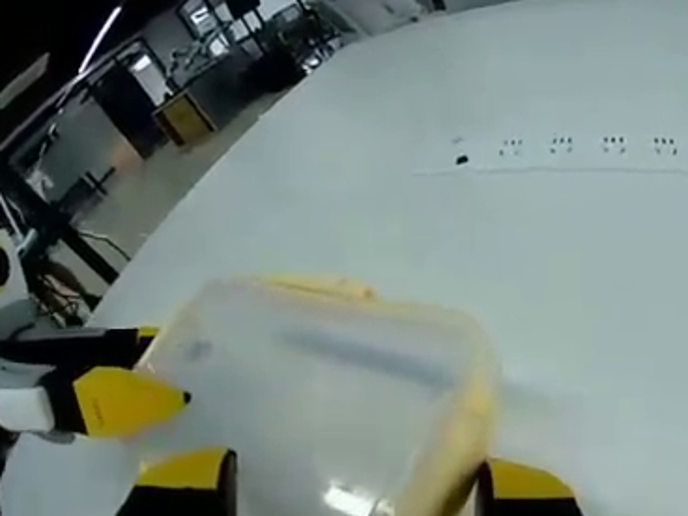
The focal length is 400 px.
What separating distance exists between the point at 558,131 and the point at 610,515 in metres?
0.276

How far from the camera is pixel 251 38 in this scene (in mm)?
4317

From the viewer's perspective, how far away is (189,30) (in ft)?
15.605

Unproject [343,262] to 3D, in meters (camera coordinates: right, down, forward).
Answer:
(-0.001, 0.004, 0.292)

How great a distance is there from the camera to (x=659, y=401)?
120 millimetres

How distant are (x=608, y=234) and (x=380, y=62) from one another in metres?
0.582

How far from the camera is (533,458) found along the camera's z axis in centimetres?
13.7

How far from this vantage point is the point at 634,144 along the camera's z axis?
0.223m

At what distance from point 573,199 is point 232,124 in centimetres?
438.3

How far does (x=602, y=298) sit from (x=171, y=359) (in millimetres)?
228

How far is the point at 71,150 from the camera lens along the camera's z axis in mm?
4660

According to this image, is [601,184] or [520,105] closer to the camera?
[601,184]

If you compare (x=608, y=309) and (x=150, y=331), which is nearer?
(x=608, y=309)

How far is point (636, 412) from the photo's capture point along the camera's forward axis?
0.124 metres

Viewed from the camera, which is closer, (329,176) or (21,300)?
(21,300)

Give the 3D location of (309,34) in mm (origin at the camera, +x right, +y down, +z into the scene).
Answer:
(-421, -2650, 4117)

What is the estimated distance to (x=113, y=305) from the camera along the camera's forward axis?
0.485m

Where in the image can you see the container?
(324, 436)
